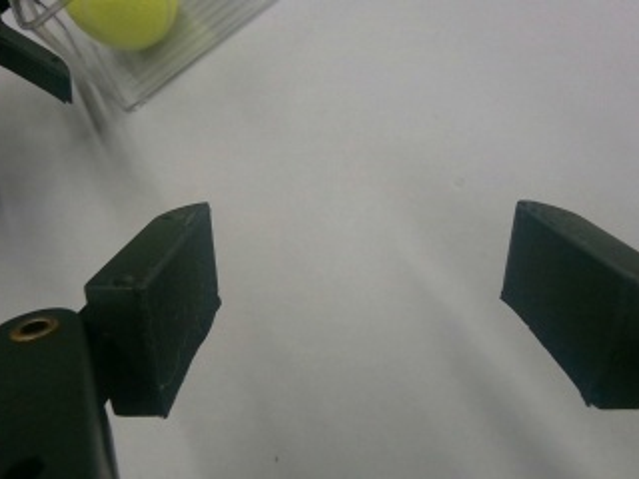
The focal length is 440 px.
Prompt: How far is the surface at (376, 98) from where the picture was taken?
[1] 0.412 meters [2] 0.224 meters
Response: [2]

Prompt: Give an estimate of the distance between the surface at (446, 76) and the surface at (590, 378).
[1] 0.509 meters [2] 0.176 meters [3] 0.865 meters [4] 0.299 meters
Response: [2]

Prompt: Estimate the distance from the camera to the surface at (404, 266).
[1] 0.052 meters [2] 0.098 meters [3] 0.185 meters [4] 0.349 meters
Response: [3]

